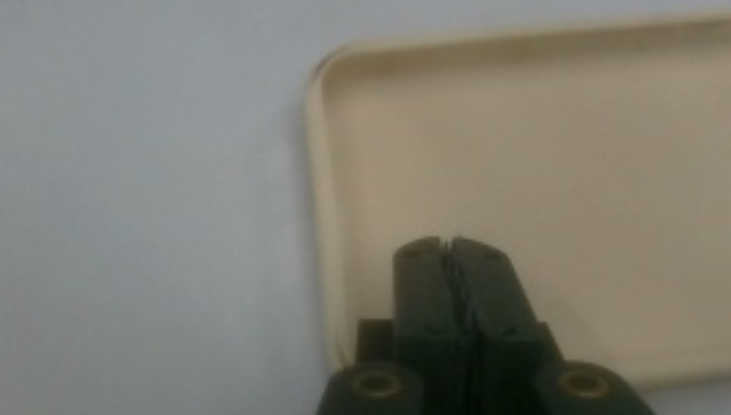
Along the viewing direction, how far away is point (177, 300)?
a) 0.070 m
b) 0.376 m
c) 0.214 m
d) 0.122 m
d

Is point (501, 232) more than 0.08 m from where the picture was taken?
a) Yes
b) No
a

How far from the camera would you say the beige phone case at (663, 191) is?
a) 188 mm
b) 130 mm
b

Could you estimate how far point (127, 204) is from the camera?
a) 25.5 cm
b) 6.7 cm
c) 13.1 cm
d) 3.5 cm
c

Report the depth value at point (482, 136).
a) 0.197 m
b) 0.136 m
b

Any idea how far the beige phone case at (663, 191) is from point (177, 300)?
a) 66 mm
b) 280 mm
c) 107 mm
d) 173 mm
c

